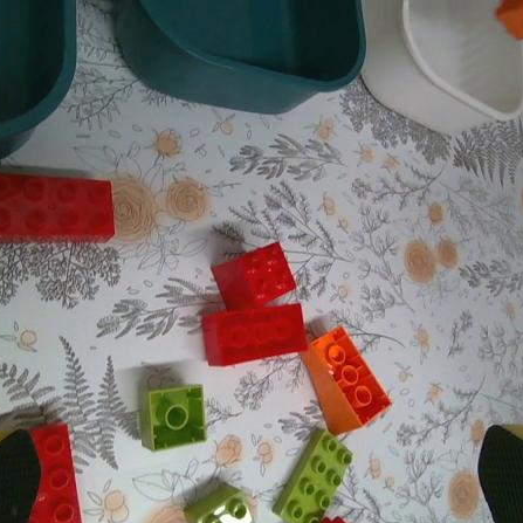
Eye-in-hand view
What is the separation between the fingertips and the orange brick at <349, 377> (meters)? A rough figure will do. 0.23 m away.
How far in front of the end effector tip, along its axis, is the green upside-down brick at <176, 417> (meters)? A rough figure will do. 0.12 m along the approach axis.
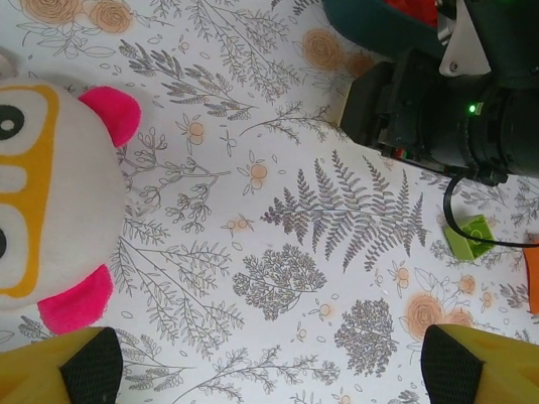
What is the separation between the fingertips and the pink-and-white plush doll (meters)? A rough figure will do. 0.15 m away.
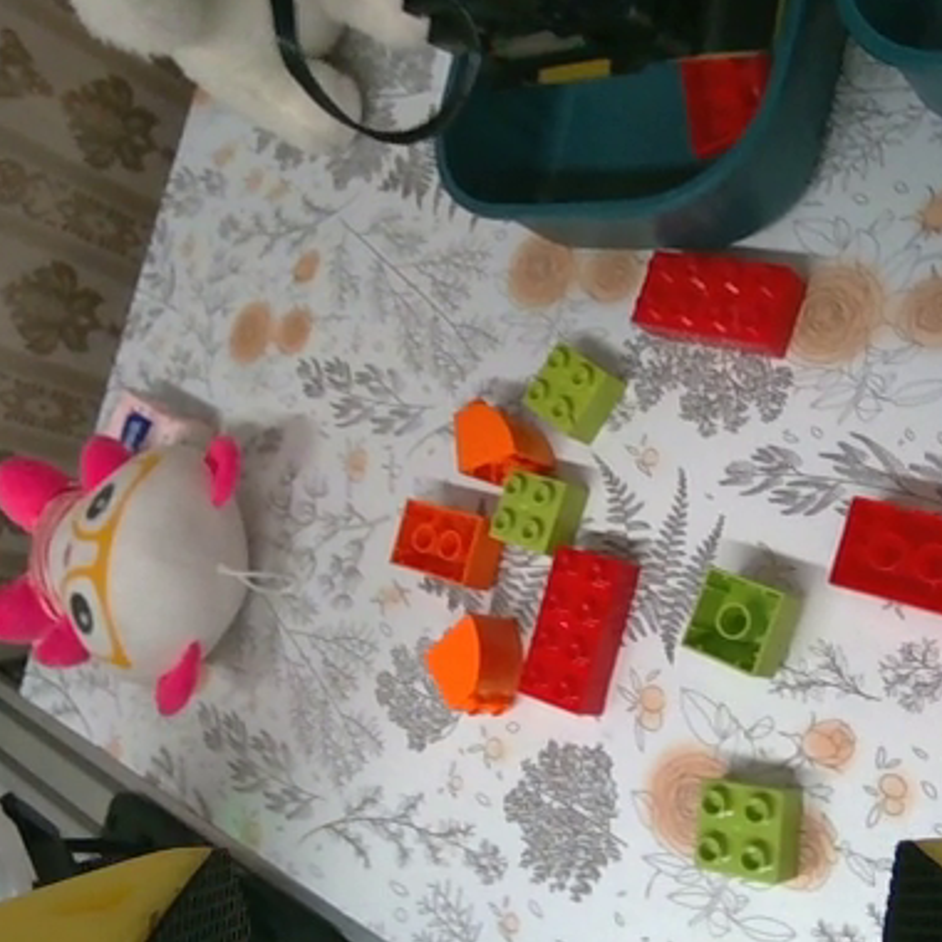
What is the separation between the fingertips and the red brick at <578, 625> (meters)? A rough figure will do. 0.30 m away.
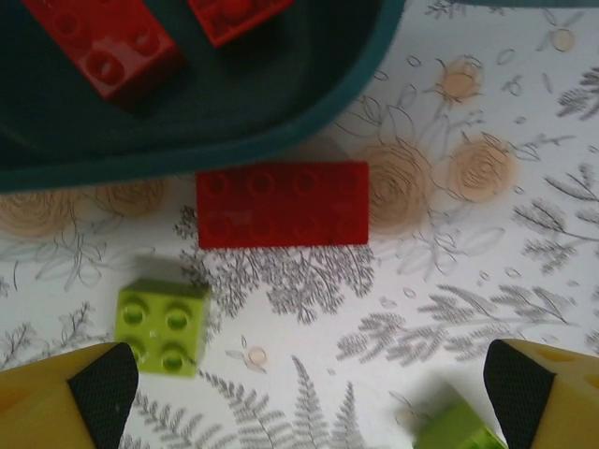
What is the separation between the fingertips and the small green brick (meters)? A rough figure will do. 0.07 m away.
